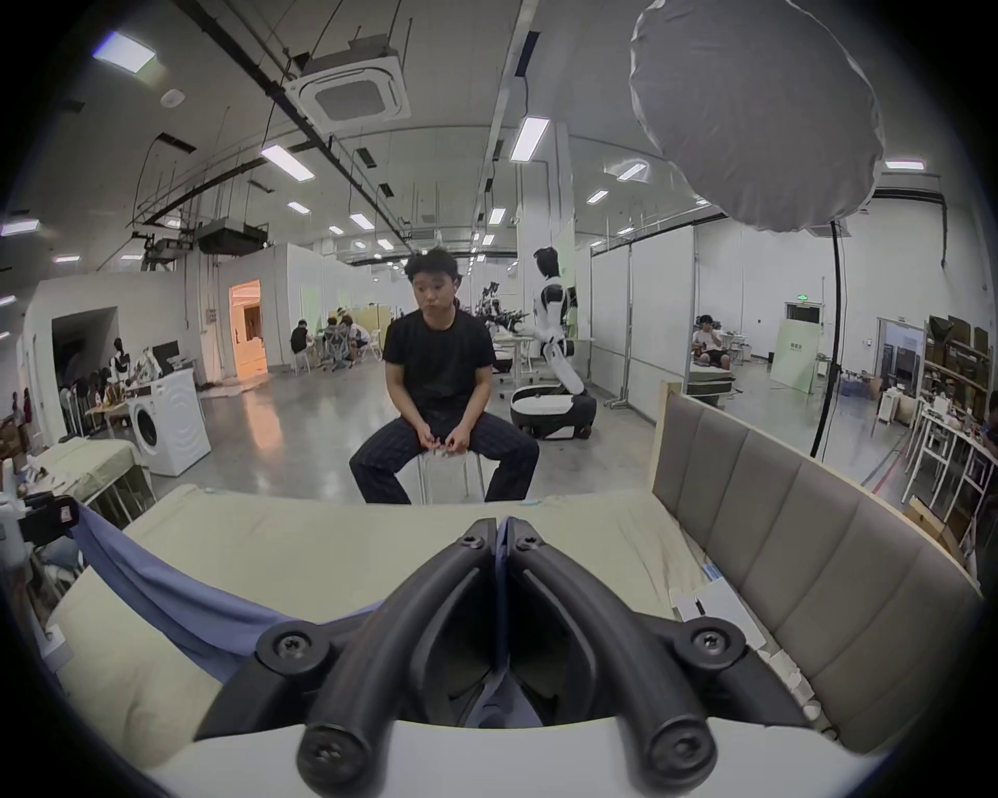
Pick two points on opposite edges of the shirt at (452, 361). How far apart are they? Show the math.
True span ≈ 47.3 cm
Opposite edges: (387, 361), (493, 361)
Span in the image = 493 - 387 = 106 px
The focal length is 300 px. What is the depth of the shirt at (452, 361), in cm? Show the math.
Distance from the camera = focal length × true span / span in the image = 300 × 47.3 / 106 = 133.9 cm
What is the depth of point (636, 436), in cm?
244.4
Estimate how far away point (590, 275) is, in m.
3.717
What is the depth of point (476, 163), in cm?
495.1
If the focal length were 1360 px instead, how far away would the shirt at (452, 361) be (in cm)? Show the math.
Distance from the camera = focal length × true span / span in the image = 1360 × 47.3 / 106 = 606.9 cm
